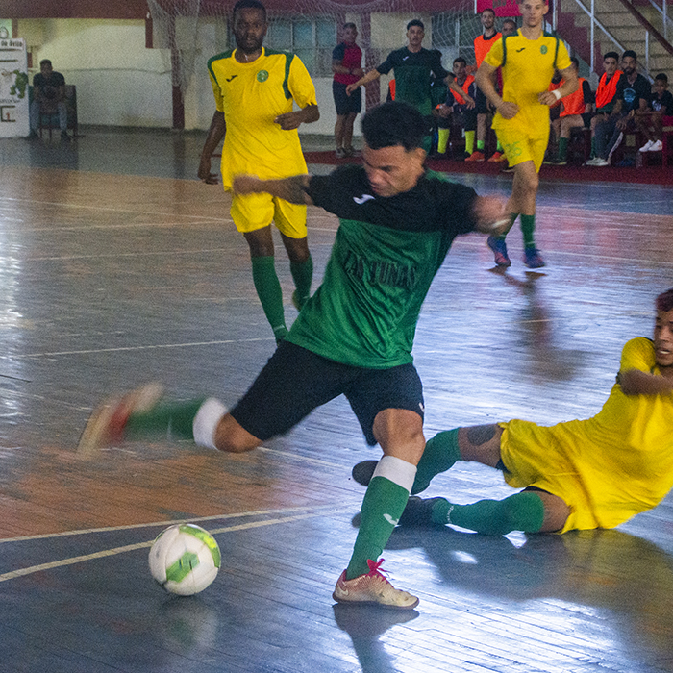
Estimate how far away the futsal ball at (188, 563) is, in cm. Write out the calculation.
Edge pixels: (148, 559), (221, 559)
Real size: about 22.2 cm
Size in pixels = 221 - 148 = 73 px
Focal length: about 1410 px
Distance from the camera = focal length * real size / size in pixels = 1410 * 22.2 / 73 = 428.8 cm
